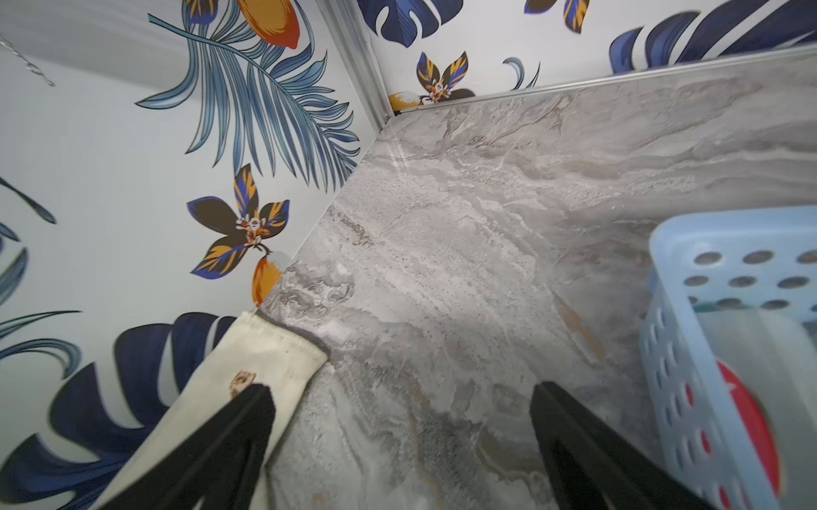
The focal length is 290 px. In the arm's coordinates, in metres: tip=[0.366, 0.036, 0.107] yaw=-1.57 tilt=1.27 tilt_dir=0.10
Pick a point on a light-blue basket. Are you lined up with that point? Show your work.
Light-blue basket: at (707, 245)
Spot straight below the gripper: (458, 459)
Error right in the picture ≈ 0.123 m
Error up in the picture ≈ 0.047 m
Picture right, in the arm's axes = (cos(yaw), sin(yaw)) = (cos(-1.57), sin(-1.57)) = (0.001, -1.000)
Picture up, in the arm's axes = (-sin(yaw), cos(yaw)) = (1.000, 0.001)
Move = error right * picture right + error up * picture up = 0.123 * (0.001, -1.000) + 0.047 * (1.000, 0.001) = (0.047, -0.123) m
New position = tip + move = (0.366, 0.036) + (0.047, -0.123) = (0.413, -0.087) m
Length of the move = sqrt(0.047^2 + (-0.123)^2) = 0.132 m
Lined up (within 0.02 m)? 0.132 >= 0.02, so no
